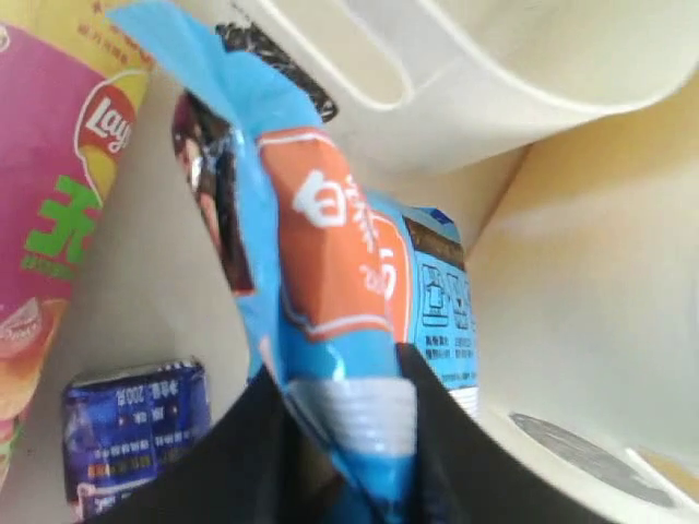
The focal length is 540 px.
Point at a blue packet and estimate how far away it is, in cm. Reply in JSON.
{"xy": [319, 328], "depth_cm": 7.6}
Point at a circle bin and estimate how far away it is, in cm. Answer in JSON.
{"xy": [583, 259], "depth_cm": 18.6}
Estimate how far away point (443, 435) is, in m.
0.081
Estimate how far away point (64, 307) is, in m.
0.176
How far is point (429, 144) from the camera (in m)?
0.166
